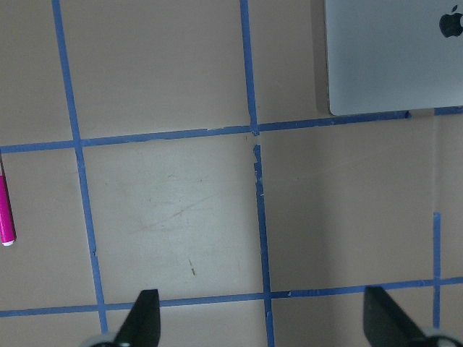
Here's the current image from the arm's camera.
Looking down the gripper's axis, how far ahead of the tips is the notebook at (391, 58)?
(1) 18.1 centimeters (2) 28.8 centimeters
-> 2
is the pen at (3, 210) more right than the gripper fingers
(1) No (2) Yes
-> 1
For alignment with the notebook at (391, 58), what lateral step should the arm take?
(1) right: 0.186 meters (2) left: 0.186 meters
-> 1
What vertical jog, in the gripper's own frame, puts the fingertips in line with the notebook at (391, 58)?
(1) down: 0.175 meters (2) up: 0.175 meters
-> 2
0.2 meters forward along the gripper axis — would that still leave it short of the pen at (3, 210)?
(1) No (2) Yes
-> 2
